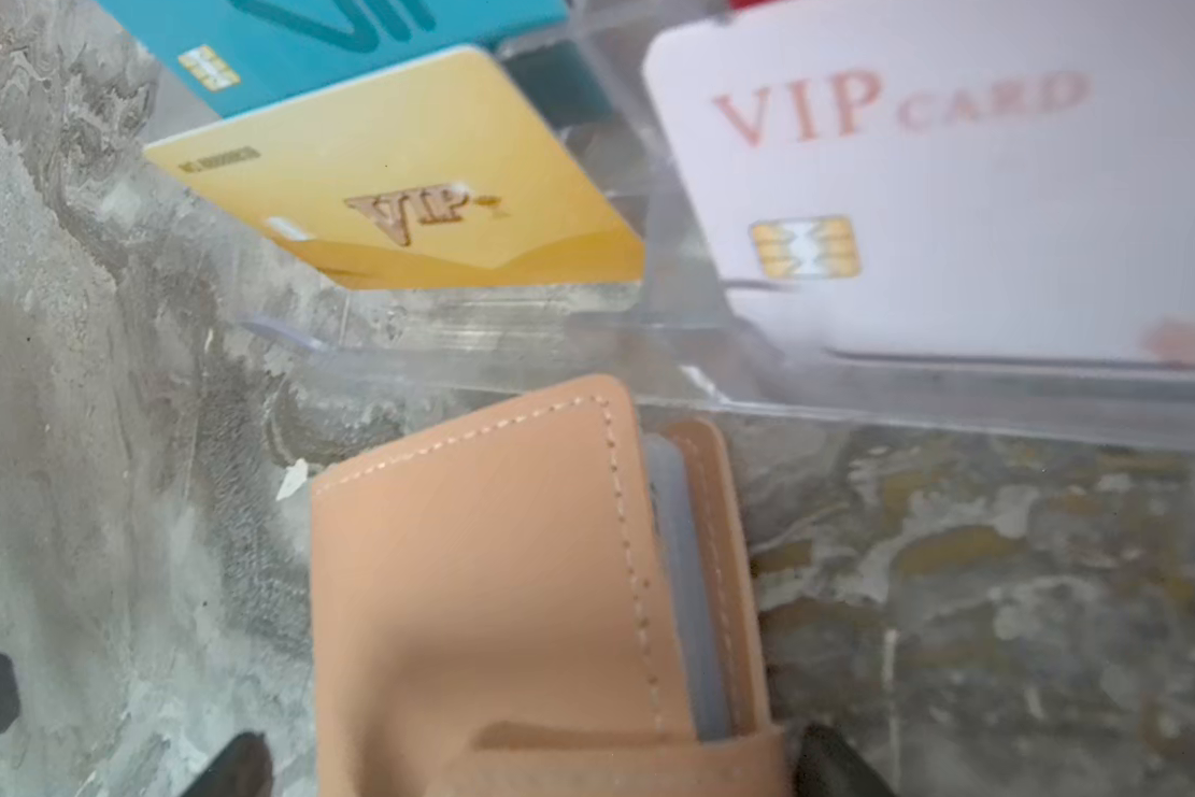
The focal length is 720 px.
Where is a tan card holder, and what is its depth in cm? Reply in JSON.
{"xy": [510, 750], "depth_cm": 8.5}
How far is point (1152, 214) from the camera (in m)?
0.064
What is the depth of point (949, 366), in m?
0.088
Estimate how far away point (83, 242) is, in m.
0.290
